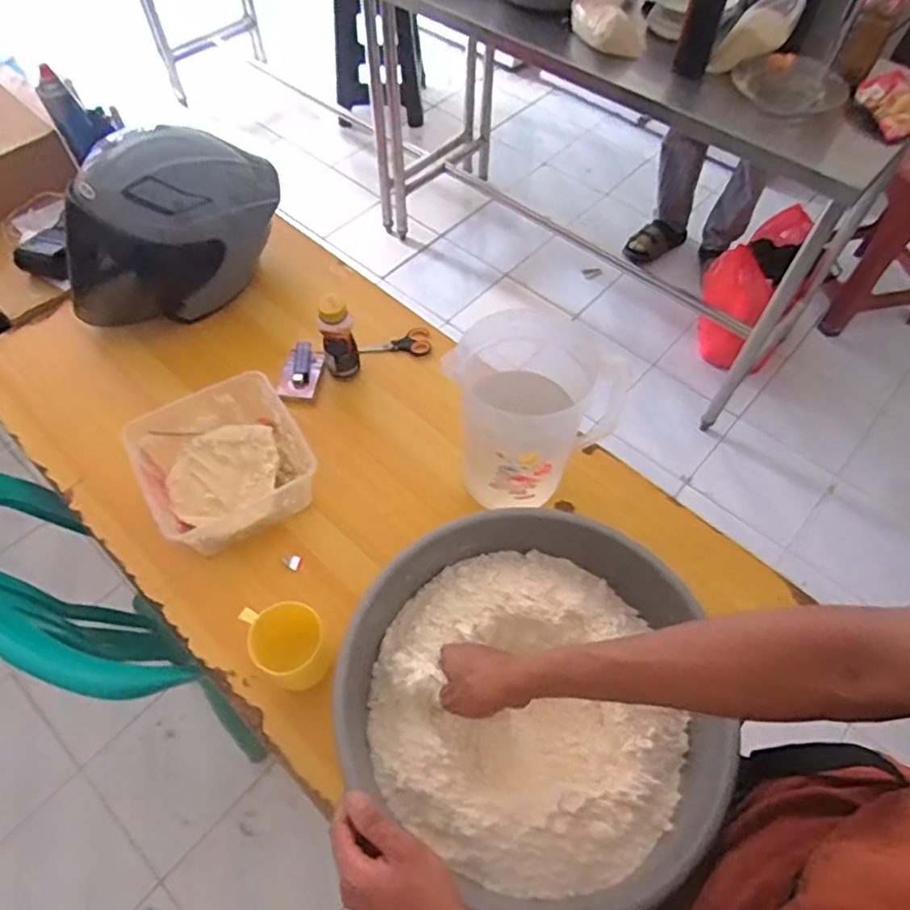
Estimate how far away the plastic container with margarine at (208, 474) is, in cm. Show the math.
Endpoints: (144, 499), (298, 425)
Physical size ≈ 23.3 cm
Size in pixels = sqrt((298 - 144)^2 + (499 - 425)^2) = 171 px
Focal length ≈ 630 px
Depth = focal length * physical size / size in pixels = 630 * 23.3 / 171 = 85.8 cm
